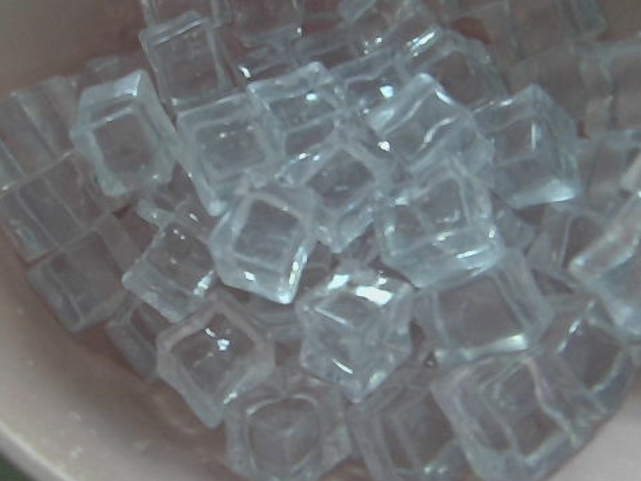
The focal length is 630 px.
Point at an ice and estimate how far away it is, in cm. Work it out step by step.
Pixel: (213, 356)
Edge pixels: (177, 390), (248, 324)
Apparent span = √((248 − 177)² + (390 − 324)²) = 97 px
Physical span ≈ 2.8 cm
Depth = focal length × physical span / apparent span = 630 × 2.8 / 97 = 18.2 cm
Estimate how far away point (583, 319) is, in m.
0.160
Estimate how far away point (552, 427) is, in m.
0.153
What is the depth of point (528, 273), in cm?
16.7
